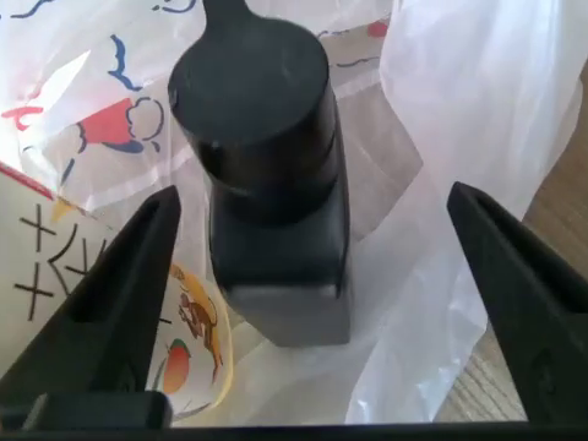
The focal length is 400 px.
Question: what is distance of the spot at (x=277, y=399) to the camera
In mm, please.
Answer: 149 mm

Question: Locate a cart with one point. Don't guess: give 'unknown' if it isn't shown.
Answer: unknown

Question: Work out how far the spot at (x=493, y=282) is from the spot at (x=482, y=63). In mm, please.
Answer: 96 mm

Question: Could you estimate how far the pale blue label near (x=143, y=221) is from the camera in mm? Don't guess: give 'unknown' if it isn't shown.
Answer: unknown

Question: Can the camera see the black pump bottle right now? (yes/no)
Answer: Yes

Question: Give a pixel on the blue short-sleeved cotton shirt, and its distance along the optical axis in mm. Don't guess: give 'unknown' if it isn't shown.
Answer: unknown

